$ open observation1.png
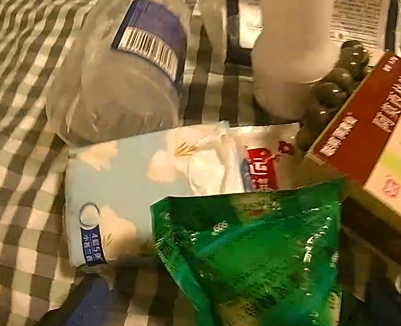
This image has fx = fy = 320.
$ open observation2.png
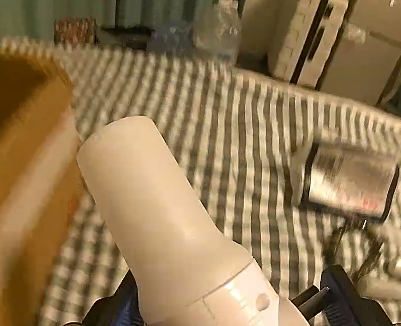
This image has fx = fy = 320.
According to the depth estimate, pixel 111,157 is 4 inches from the camera.
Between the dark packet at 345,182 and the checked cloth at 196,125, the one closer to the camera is the dark packet.
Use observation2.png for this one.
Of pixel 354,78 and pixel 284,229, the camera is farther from pixel 354,78.
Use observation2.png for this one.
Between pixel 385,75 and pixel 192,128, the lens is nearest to pixel 192,128.
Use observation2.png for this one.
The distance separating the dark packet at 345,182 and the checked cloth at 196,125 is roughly 7 inches.
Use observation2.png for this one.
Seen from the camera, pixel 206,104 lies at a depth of 17 inches.
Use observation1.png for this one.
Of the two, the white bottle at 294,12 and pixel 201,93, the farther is pixel 201,93.
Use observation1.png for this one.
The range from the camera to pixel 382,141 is 4 inches.
